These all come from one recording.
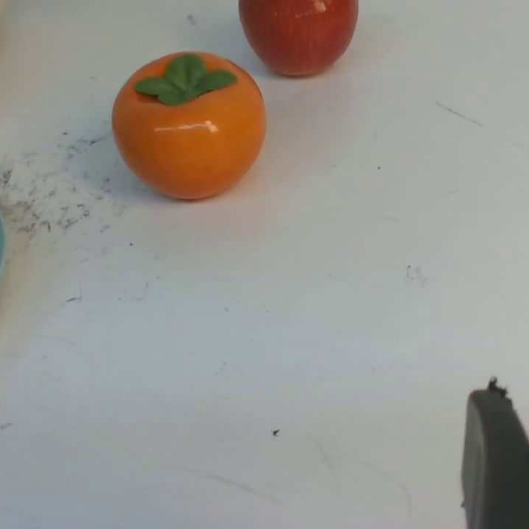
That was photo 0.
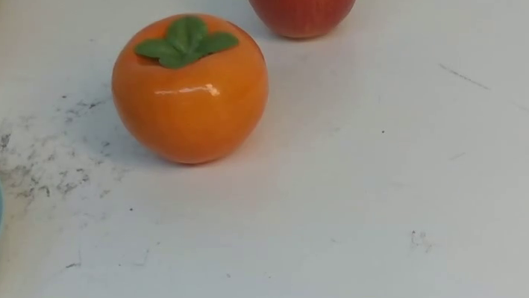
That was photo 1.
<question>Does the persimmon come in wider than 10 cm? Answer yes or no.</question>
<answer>No.</answer>
